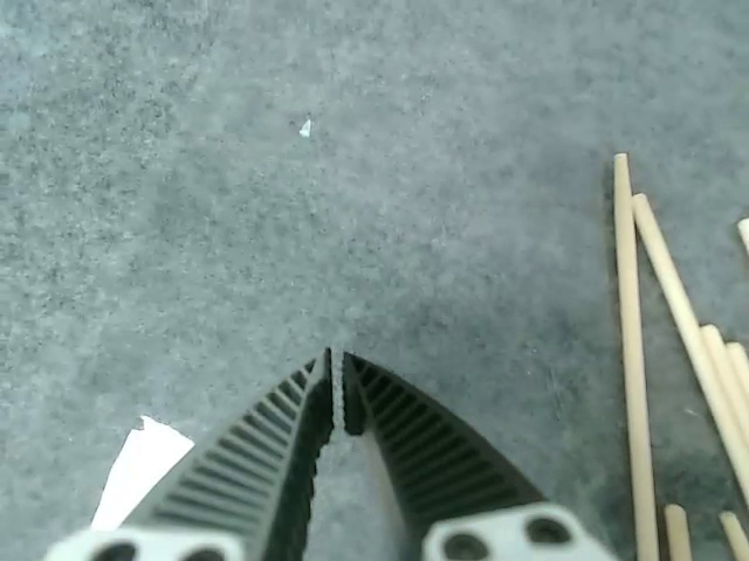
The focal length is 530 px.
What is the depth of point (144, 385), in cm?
17.1
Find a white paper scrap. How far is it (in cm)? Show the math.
Location: (141, 463)
Opposite edges: (98, 505), (171, 427)
Size in pixels = √((171 - 98)² + (505 - 427)²) = 107 px
Real size ≈ 3.2 cm
Distance from the camera = focal length × real size / size in pixels = 530 × 3.2 / 107 = 15.9 cm
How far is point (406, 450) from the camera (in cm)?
9.5
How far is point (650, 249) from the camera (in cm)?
17.7
